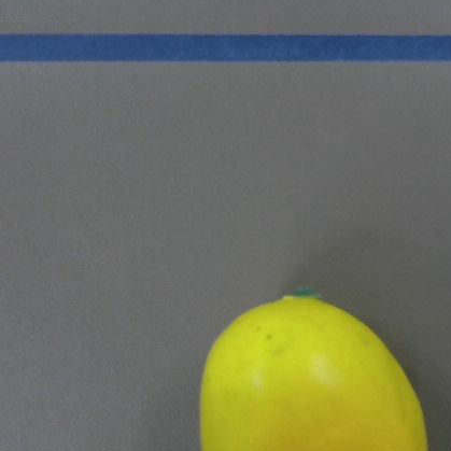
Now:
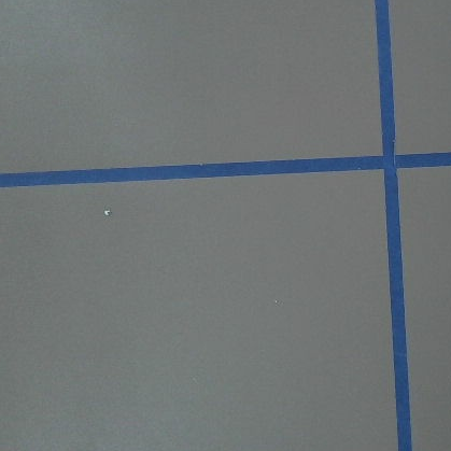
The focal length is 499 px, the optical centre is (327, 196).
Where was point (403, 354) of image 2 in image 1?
out of view
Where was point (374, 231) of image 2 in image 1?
out of view
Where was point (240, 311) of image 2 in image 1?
out of view
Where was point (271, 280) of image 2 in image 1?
out of view
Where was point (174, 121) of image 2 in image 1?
out of view
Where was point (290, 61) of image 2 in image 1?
out of view
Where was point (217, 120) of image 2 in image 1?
out of view
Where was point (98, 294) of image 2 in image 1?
out of view
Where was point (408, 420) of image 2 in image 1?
out of view
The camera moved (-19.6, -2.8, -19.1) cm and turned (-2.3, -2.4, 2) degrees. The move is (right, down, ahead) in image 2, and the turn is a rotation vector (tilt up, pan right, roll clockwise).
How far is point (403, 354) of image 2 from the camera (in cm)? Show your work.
Match in image 1: out of view, so can't triangulate
Depth ≈ 36.9 cm
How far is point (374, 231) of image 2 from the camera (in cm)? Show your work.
Match in image 1: out of view, so can't triangulate
Depth ≈ 37.1 cm
